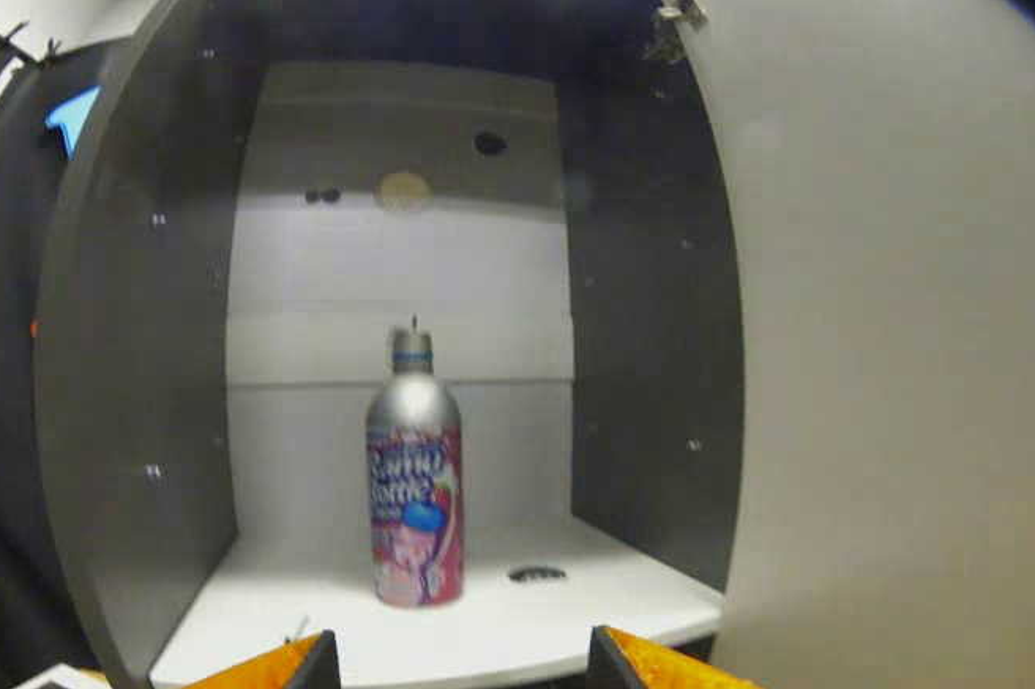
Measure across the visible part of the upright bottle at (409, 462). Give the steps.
Real span ≈ 5.7 cm
Opposite edges: (366, 464), (461, 461)
Span in pixels = √((461 − 366)² + (464 − 461)²) = 95 px
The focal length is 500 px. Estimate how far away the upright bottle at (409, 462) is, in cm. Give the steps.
Distance from the camera = focal length × real span / span in pixels = 500 × 5.7 / 95 = 30.0 cm
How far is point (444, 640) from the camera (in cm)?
25.7
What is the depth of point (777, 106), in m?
0.205
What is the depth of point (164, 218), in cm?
24.2
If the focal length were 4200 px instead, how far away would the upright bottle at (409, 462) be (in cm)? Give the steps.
Distance from the camera = focal length × real span / span in pixels = 4200 × 5.7 / 95 = 252.0 cm
